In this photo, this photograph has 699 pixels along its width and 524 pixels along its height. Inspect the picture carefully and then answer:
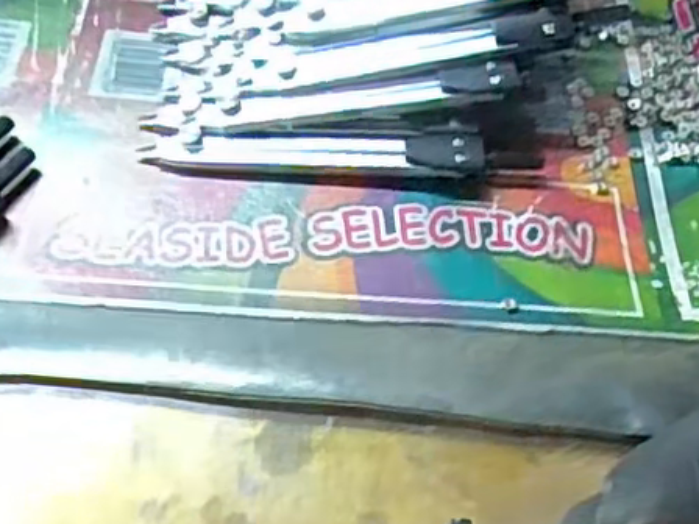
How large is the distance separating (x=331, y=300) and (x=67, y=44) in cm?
12.5

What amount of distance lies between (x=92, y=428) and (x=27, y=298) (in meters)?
0.042

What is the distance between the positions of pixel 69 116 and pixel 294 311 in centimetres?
9.6

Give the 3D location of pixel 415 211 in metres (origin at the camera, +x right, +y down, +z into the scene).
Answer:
(0.019, -0.015, 0.266)

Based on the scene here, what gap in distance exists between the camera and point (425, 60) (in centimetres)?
27.4

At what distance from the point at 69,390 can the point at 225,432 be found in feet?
0.129

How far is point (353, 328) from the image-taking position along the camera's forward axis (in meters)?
0.239

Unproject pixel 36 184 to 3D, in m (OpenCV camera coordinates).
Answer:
(-0.088, -0.022, 0.263)

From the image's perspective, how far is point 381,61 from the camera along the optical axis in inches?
10.80

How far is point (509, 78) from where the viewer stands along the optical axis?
27.0 cm

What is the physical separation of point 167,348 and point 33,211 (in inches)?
2.41

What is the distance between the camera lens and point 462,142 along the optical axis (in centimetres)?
27.0

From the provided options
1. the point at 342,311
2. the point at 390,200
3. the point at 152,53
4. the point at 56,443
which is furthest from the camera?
the point at 152,53

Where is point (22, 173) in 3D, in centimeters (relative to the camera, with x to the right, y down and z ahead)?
(-9.2, -2.5, 26.3)

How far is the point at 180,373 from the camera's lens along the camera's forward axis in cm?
22.8

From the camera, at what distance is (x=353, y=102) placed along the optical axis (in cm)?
27.3

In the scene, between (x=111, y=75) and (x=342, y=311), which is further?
(x=111, y=75)

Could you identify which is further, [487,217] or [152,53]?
[152,53]

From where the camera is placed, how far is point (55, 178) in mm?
264

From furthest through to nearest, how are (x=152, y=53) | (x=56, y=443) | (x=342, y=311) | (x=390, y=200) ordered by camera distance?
(x=152, y=53), (x=390, y=200), (x=342, y=311), (x=56, y=443)

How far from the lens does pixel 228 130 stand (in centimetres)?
26.9
